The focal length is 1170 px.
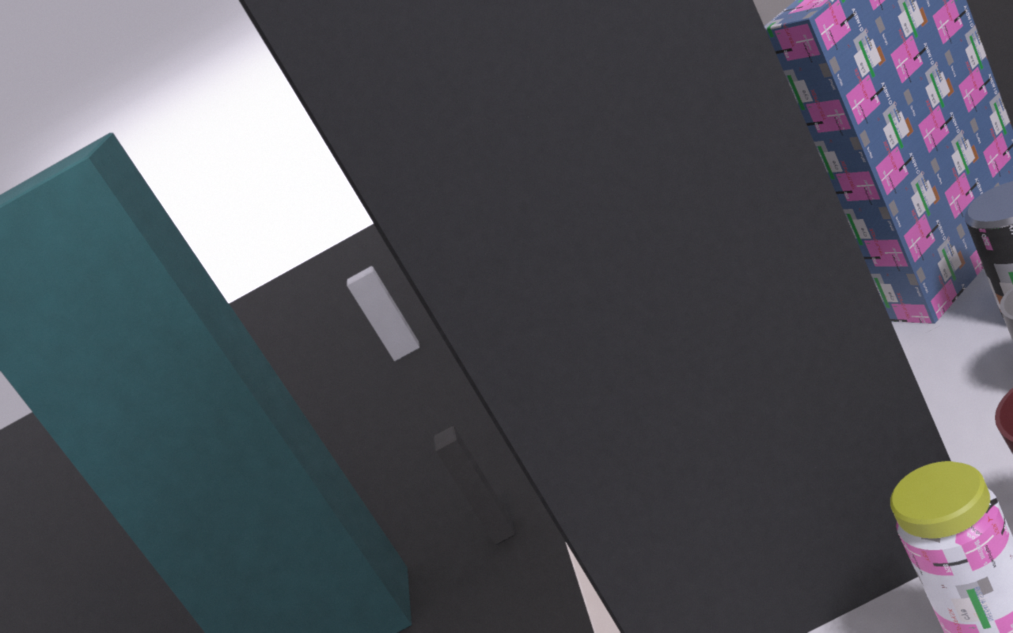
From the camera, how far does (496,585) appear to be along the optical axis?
241.6 centimetres

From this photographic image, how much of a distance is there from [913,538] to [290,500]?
1.752 metres

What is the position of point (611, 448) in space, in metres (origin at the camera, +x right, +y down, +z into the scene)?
(0.068, 0.086, 0.764)

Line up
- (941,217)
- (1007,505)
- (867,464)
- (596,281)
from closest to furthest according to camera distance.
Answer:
(596,281)
(867,464)
(1007,505)
(941,217)

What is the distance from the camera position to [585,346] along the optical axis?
29.01 inches

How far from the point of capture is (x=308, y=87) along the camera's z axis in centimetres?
66.2

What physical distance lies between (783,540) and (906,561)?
0.307 feet

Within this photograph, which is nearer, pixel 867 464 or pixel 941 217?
pixel 867 464

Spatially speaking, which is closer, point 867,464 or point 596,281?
point 596,281

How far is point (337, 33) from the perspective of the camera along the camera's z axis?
0.654m

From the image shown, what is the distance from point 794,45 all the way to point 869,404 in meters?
0.370

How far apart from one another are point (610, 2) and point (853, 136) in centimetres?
43.0

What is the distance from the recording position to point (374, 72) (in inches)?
26.11

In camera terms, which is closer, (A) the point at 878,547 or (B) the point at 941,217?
(A) the point at 878,547

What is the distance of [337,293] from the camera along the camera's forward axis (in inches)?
186.58

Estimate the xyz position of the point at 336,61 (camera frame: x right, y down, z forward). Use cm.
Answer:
(-9.6, -14.4, 65.9)

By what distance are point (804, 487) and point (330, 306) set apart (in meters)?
3.955

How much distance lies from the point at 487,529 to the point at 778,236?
1884 millimetres

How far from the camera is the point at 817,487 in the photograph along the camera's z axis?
792mm

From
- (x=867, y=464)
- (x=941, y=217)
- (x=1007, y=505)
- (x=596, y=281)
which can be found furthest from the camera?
(x=941, y=217)

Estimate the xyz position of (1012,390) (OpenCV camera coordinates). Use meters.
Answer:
(0.332, 0.048, 0.766)

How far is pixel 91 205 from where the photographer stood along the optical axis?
6.756 ft

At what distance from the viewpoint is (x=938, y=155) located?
1081 mm
